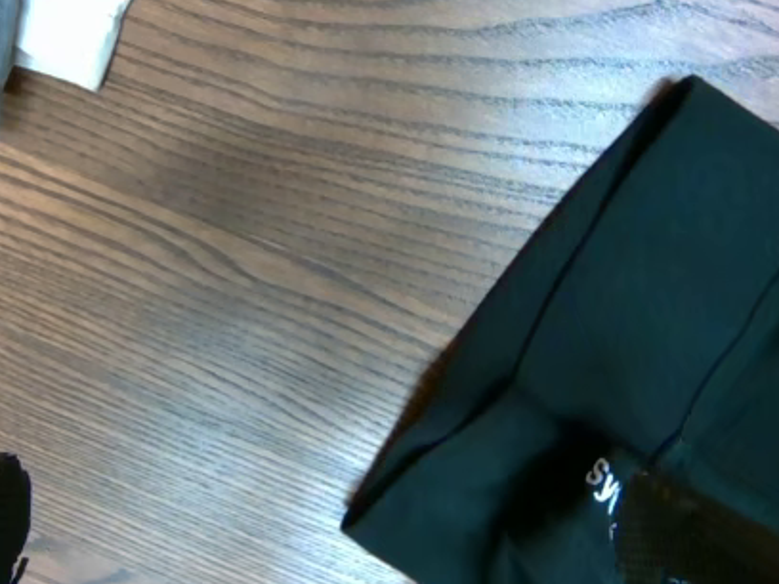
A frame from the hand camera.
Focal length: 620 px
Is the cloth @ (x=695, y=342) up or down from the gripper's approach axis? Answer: Down.
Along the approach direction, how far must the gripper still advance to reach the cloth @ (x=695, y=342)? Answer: 11 centimeters.
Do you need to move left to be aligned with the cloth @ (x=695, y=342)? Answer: Nope.
